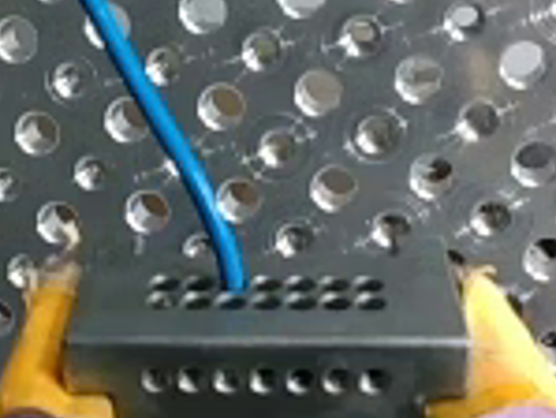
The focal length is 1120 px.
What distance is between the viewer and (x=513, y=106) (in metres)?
0.219

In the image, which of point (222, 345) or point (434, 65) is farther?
point (434, 65)

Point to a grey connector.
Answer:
(266, 326)

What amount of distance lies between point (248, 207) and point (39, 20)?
2.26 inches

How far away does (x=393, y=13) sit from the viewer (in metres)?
0.216

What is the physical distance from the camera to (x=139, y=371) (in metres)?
0.117

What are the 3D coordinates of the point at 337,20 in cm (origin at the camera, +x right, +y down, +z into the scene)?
(1.2, -3.7, 21.8)

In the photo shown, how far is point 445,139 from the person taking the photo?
0.223 meters

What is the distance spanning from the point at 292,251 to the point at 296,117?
0.029m

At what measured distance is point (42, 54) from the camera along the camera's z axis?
22.8 cm

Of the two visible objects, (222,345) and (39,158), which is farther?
(39,158)

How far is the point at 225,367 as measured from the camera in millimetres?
118

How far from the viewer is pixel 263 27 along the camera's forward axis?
22.1 cm

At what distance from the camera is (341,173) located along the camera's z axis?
0.228m

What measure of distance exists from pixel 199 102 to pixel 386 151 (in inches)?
1.54

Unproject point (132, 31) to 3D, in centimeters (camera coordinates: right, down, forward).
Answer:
(-2.9, -3.6, 22.4)

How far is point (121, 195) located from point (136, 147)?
0.011 meters
